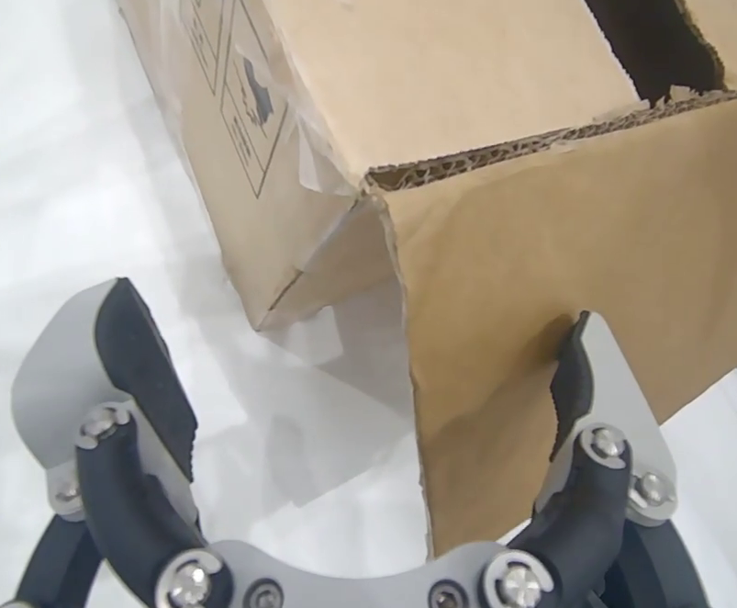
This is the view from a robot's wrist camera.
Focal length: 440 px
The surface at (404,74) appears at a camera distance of 10 cm.
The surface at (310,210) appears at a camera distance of 11 cm.
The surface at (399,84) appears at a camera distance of 10 cm.
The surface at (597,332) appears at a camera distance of 12 cm.
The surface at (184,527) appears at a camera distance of 7 cm.
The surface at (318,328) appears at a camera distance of 24 cm.
